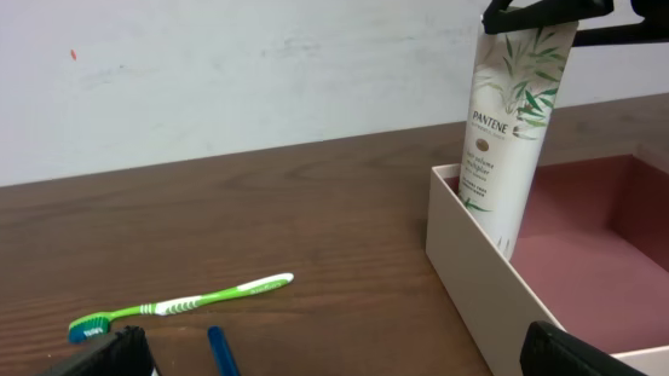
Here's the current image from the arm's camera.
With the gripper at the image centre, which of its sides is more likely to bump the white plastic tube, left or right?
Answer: right
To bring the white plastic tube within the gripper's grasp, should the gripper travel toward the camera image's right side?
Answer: yes
